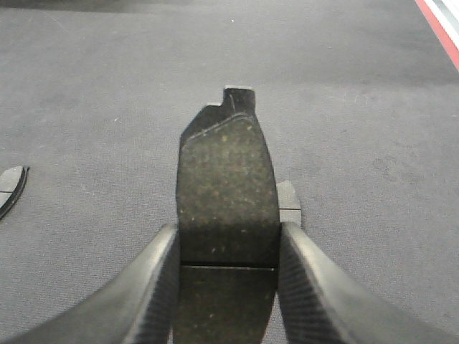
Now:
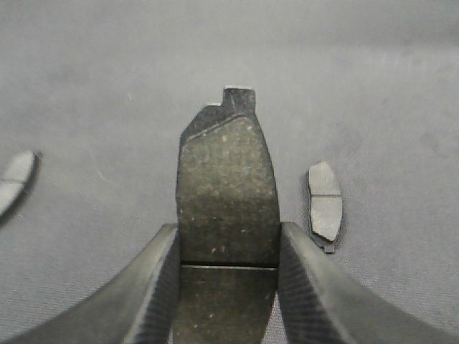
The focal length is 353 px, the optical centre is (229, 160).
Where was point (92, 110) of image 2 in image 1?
[79, 131]
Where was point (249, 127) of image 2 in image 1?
moved
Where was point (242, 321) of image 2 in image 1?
moved
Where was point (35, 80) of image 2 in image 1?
[27, 103]
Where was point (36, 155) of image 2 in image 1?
[24, 169]
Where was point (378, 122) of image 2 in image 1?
[337, 149]
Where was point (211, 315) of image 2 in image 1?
moved
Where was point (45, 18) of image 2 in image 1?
[40, 49]
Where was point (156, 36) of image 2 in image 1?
[143, 69]
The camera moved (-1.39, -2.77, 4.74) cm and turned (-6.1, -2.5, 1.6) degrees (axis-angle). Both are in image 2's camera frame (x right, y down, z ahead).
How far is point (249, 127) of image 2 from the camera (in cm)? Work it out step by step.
Same point in image 1: it moved, so can't triangulate
Depth by eye ≈ 12.7 cm
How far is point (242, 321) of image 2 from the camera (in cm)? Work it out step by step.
Same point in image 1: it moved, so can't triangulate
Depth by eye ≈ 12.9 cm
